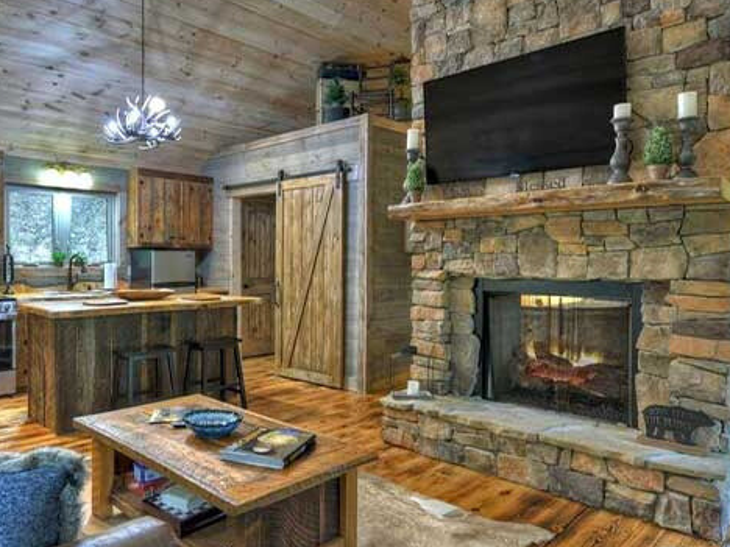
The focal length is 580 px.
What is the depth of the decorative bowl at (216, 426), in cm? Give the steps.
Endpoints: (182, 419), (243, 419)
True span ≈ 26.6 cm
Span in the image = 243 − 182 = 61 px
Depth = focal length × true span / span in the image = 580 × 26.6 / 61 = 252.9 cm
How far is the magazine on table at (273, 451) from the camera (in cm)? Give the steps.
Endpoints: (223, 448), (311, 448)
True span ≈ 35.6 cm
Span in the image = 311 − 223 = 88 px
Depth = focal length × true span / span in the image = 580 × 35.6 / 88 = 234.6 cm
